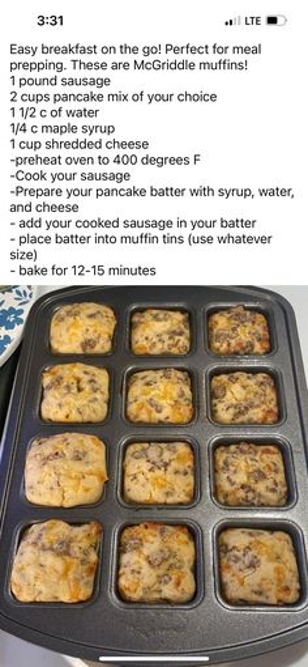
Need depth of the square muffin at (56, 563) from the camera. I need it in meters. 0.730 meters, roughly.
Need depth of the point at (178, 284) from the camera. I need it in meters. 0.923 meters, roughly.
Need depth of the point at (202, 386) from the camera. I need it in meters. 0.843 meters, roughly.
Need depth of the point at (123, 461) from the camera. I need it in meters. 0.800 meters, roughly.
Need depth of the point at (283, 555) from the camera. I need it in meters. 0.737 meters, roughly.
